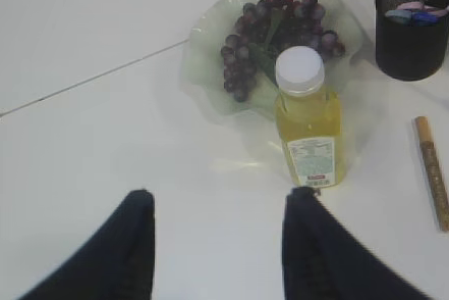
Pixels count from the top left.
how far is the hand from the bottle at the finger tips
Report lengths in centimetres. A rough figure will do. 33 centimeters.
